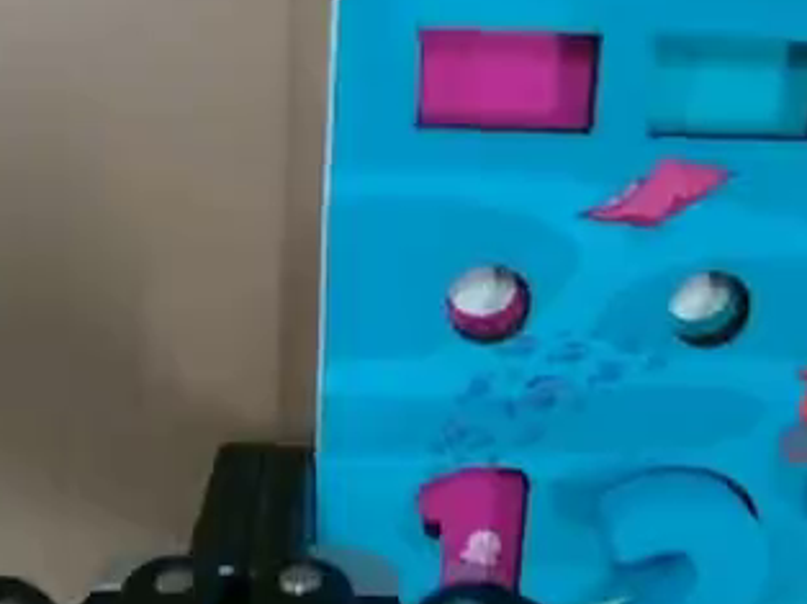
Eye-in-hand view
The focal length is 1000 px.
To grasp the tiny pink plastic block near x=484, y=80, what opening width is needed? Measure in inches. 0.5
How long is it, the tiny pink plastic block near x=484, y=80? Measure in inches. 0.9
